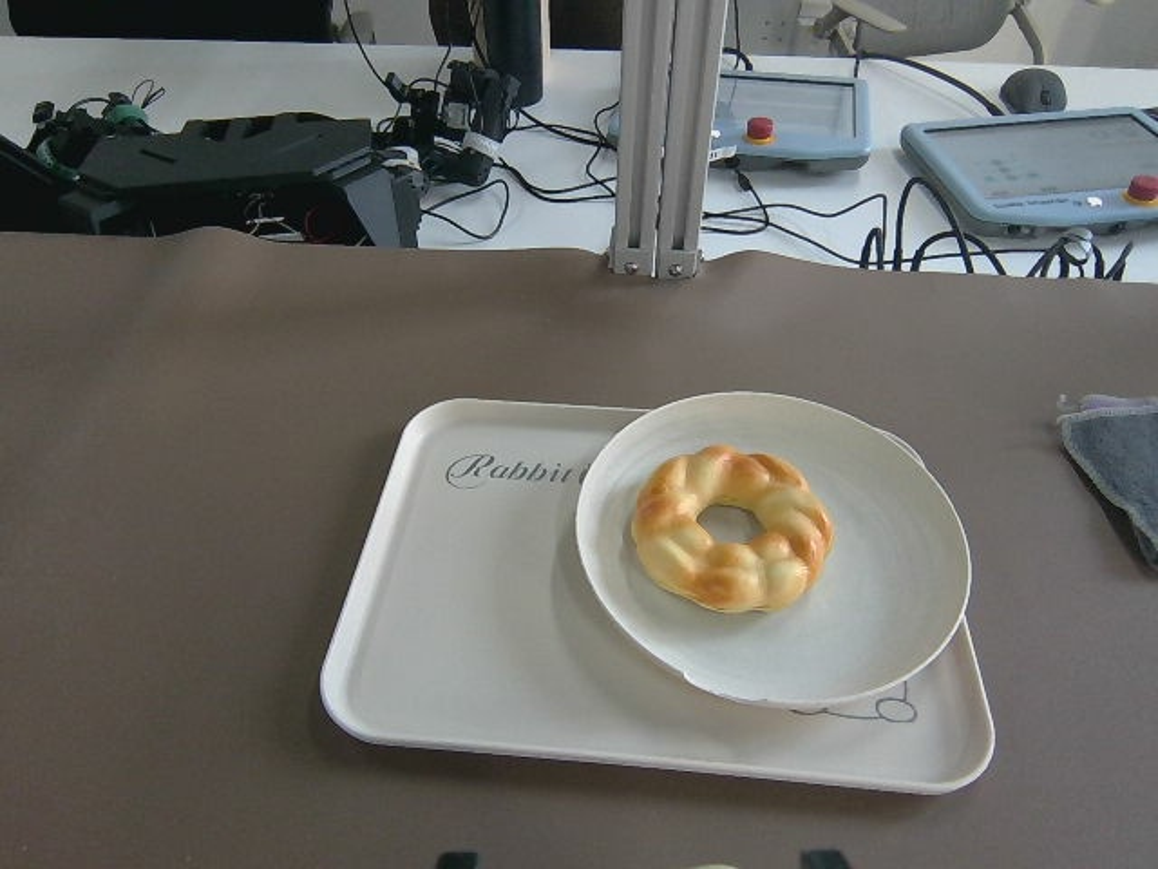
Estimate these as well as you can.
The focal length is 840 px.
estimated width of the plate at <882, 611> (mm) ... 199
